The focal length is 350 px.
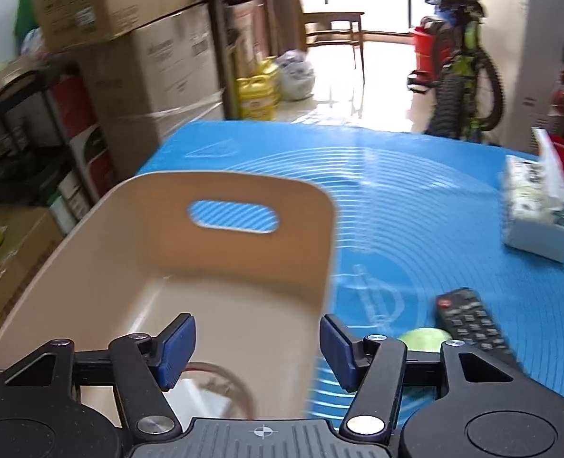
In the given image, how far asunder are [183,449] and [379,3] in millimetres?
3278

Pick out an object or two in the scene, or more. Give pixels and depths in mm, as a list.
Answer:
- bicycle [465,62]: 825 mm
- mat [455,216]: 400 mm
- tissue pack [538,211]: 320 mm
- black remote [473,324]: 273 mm

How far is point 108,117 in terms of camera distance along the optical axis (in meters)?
0.976

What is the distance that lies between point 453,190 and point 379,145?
0.461ft

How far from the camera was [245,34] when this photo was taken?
1445 mm

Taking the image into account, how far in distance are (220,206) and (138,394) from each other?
385mm

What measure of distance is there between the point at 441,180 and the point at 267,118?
3.908 ft

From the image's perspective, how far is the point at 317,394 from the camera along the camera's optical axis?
262 mm

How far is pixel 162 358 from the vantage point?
0.089 metres

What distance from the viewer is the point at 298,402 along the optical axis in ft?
0.829

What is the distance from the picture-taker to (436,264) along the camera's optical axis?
0.350 meters

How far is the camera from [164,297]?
341 millimetres

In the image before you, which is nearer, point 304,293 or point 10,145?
point 304,293

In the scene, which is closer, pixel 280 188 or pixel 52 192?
pixel 280 188

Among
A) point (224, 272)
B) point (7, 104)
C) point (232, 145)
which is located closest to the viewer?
point (224, 272)

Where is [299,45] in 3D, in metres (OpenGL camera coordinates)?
(0.110, 1.059, -1.865)

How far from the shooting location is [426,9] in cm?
241.4

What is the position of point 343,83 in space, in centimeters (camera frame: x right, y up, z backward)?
(36.3, 85.1, -194.6)
